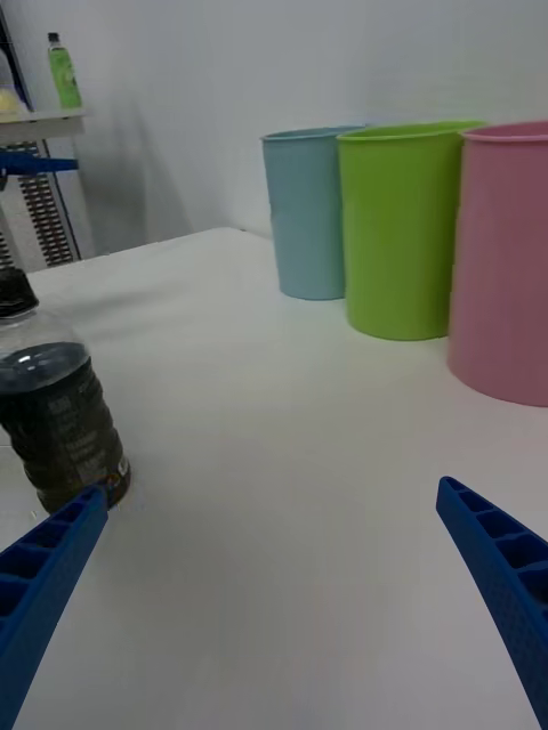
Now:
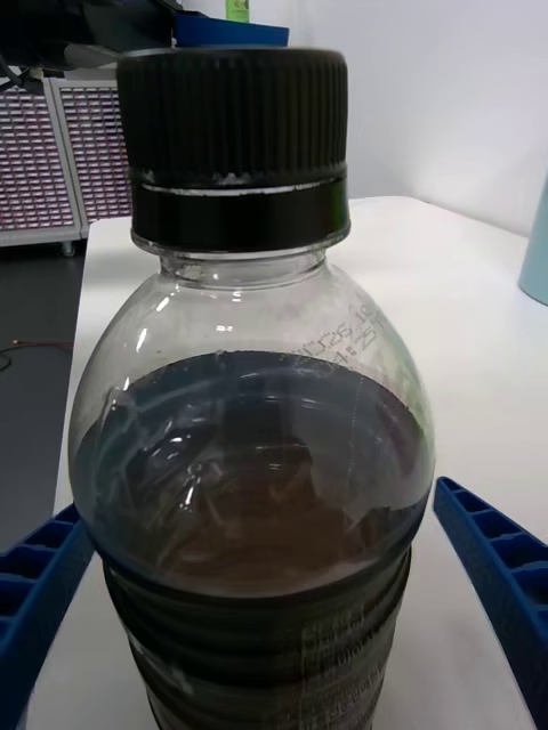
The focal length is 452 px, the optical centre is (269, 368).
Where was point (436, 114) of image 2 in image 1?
[231, 165]
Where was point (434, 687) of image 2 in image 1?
[163, 470]
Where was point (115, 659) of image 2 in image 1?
[21, 497]
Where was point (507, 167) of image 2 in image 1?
hidden
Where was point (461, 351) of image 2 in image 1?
[225, 334]
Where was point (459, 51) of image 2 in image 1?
[233, 122]
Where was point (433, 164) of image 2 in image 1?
[238, 201]
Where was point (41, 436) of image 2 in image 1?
out of view
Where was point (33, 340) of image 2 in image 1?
out of view
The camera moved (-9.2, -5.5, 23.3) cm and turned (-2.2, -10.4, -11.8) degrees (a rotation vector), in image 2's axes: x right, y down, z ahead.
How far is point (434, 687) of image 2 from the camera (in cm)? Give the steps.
In image 1: (163, 470)
Lens distortion: too large to triangulate
Depth ≈ 15.6 cm
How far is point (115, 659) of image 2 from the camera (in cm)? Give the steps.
In image 1: (21, 497)
Lens distortion: too large to triangulate
Depth ≈ 16.5 cm
